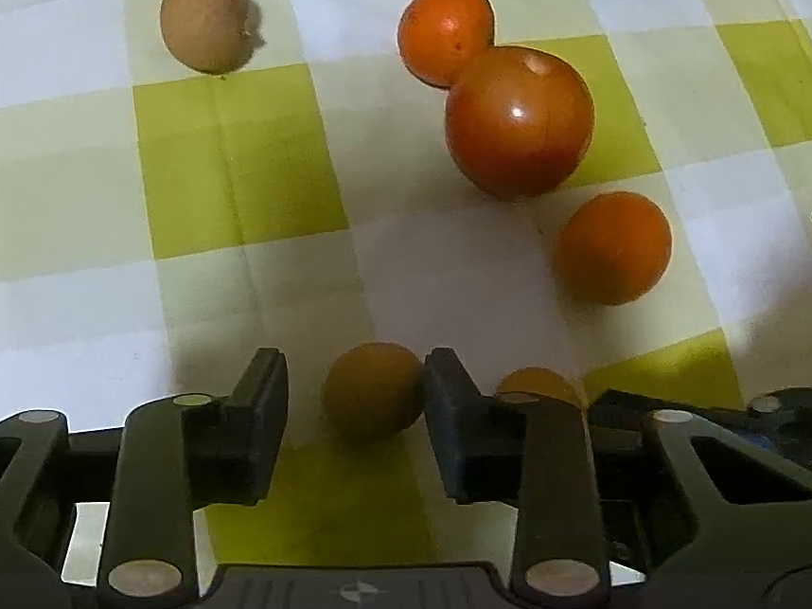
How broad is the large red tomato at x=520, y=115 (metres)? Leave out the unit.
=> 0.041
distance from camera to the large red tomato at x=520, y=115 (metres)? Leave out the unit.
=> 0.185
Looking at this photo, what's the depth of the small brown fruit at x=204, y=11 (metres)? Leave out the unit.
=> 0.195
